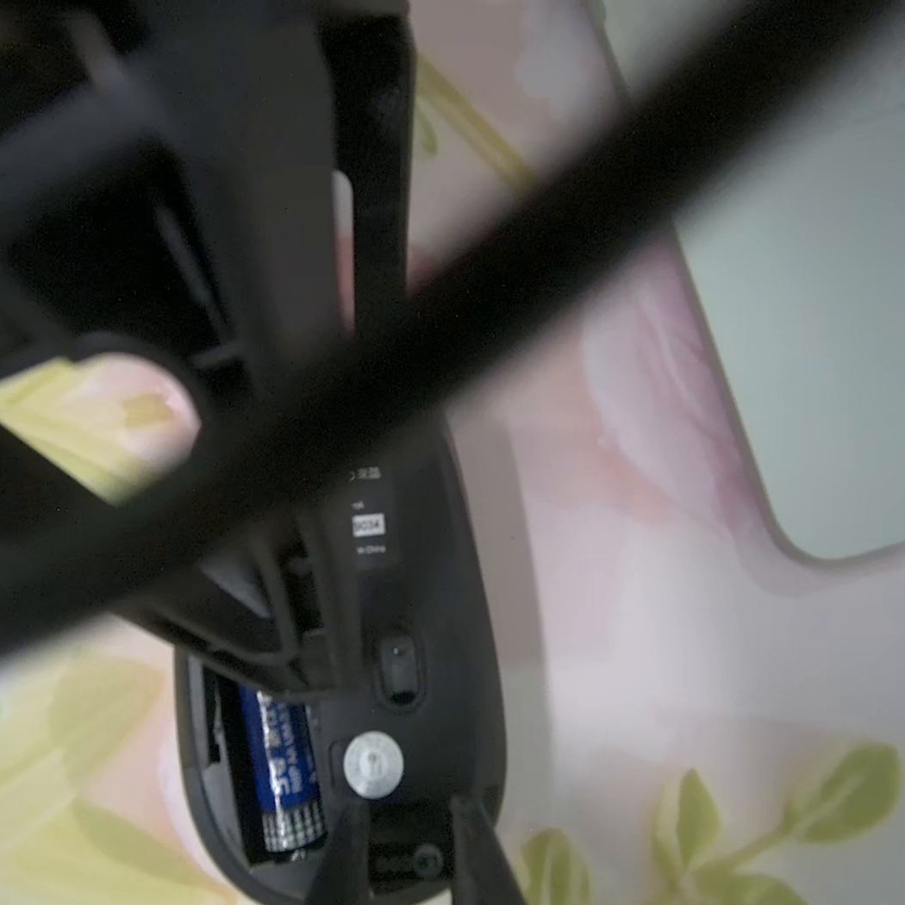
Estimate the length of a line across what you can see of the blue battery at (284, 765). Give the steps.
True size ≈ 1.1 cm
Endpoints: (253, 771), (314, 761)
Size in the image = √((314 − 253)² + (771 − 761)²) = 62 px
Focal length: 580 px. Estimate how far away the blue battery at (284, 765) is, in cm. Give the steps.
Distance = focal length × true size ÷ size in the image = 580 × 1.1 ÷ 62 = 10.3 cm
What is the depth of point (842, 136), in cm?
13.0
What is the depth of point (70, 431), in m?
0.15
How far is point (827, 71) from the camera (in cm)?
13.1
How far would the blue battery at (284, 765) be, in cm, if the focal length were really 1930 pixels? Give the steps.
Distance = focal length × true size ÷ size in the image = 1930 × 1.1 ÷ 62 = 34.2 cm
